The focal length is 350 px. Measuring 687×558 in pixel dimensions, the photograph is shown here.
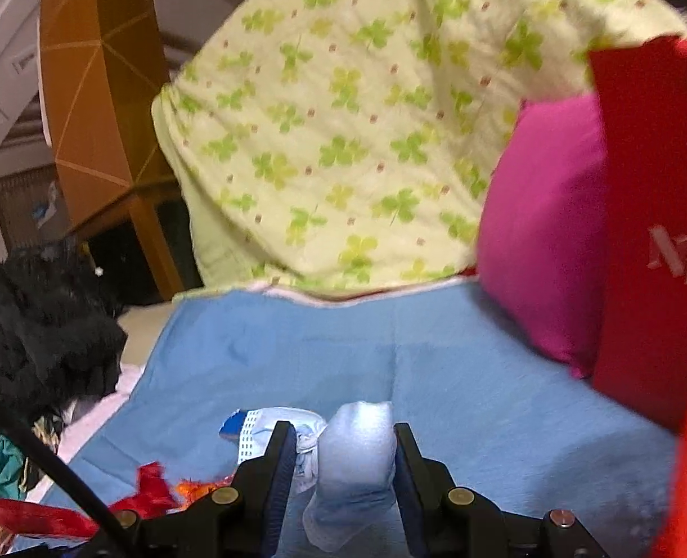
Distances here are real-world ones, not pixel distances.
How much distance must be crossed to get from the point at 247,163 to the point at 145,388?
689mm

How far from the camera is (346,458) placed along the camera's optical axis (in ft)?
0.32

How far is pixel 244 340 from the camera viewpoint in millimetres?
627

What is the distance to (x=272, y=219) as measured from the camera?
904 millimetres

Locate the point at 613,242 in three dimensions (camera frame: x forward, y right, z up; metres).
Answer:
(0.223, 0.224, 0.042)

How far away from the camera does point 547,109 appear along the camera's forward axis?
1.431 ft

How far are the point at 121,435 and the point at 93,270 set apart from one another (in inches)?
29.10

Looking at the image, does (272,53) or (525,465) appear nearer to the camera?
(525,465)

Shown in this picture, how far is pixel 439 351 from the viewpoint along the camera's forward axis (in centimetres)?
44.4

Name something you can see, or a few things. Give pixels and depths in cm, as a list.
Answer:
- crumpled light blue paper (355, 449): 9.9 cm

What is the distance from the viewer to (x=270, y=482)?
7.5 cm

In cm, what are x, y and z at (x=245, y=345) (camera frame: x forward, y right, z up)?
(61.7, -18.3, -12.0)

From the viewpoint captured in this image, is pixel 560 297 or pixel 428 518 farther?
pixel 560 297

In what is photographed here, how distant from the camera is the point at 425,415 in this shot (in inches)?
12.96

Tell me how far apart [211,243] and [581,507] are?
1143 millimetres

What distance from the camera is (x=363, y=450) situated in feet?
0.32

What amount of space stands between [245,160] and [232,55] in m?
0.40

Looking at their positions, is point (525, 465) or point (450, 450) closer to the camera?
point (525, 465)
